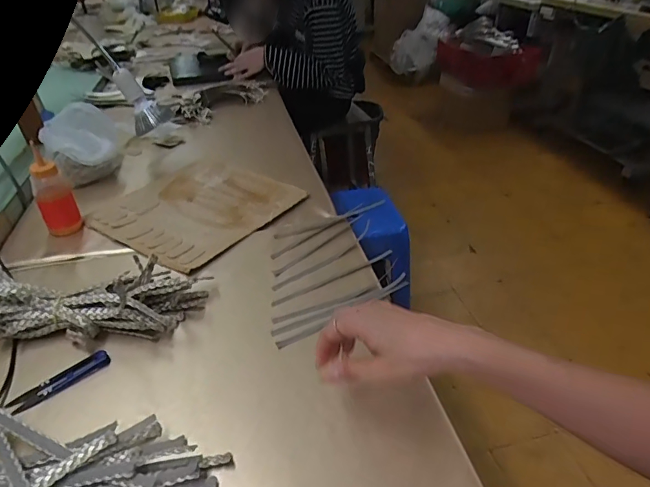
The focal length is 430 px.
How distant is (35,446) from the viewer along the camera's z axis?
39.1 centimetres

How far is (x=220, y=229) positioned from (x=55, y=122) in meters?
0.394

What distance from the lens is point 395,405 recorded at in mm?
421

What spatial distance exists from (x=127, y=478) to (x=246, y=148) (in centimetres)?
69.3

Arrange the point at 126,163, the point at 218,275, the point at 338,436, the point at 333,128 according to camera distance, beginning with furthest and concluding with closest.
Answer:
the point at 333,128 → the point at 126,163 → the point at 218,275 → the point at 338,436

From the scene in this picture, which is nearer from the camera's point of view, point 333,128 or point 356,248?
point 356,248

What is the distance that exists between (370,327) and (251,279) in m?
0.261

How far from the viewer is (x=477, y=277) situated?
1.693 m

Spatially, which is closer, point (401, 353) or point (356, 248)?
point (401, 353)

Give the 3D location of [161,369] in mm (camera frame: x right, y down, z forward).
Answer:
(-180, 139, 477)

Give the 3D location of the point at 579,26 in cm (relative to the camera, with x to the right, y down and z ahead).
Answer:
(135.1, -114.9, 229.7)

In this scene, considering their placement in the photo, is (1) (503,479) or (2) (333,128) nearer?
(1) (503,479)

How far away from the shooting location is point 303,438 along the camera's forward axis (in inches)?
16.04

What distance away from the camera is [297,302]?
553mm

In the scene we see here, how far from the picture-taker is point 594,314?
5.310ft

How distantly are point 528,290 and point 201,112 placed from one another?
1.357 metres

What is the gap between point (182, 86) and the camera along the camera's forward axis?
1344mm

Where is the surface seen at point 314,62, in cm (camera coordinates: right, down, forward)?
(-3.4, -58.4, 139.7)

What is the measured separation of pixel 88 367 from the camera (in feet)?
1.550

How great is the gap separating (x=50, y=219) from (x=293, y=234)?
378 millimetres

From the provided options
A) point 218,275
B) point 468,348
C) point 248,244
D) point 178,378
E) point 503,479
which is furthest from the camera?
point 503,479

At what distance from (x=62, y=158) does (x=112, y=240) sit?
23.0cm

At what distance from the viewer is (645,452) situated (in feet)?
1.038
